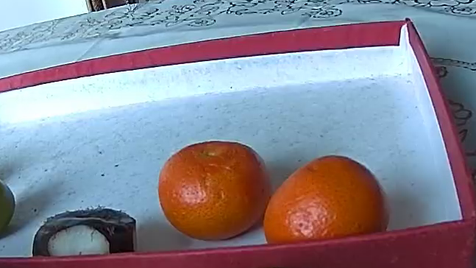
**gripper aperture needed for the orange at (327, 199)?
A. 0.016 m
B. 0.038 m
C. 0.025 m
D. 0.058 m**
B

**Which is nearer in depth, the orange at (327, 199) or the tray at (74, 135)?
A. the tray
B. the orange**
B

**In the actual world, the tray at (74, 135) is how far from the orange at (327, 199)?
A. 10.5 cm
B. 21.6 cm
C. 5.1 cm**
B

